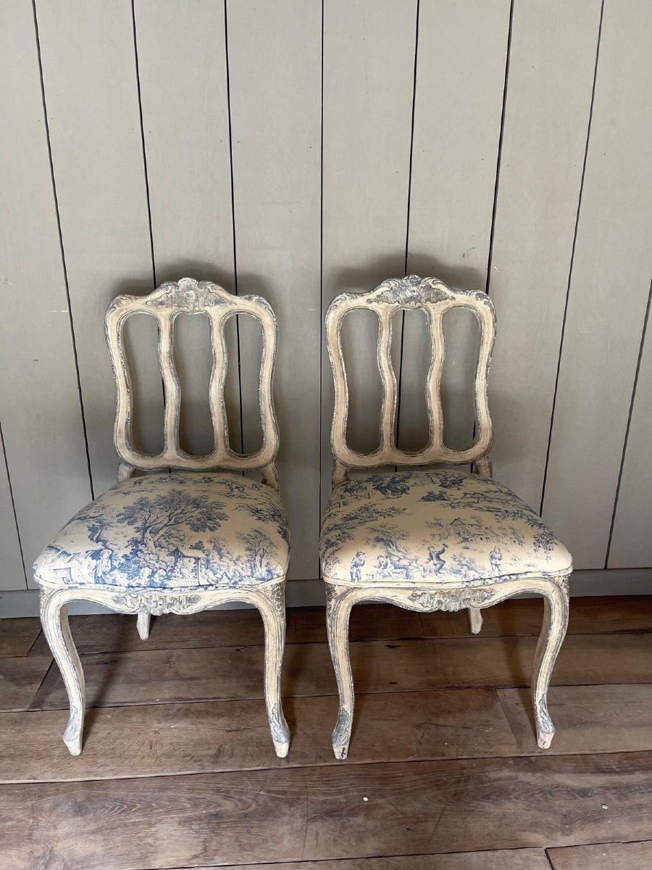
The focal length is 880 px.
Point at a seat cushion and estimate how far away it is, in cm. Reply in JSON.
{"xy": [173, 536], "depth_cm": 162.4}
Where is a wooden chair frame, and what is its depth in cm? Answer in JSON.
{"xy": [432, 452], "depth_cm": 190.9}
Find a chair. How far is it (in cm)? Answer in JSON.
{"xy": [431, 508], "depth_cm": 170.8}
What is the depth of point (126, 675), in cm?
193.5
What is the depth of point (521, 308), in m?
1.97
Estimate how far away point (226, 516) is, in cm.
168.4
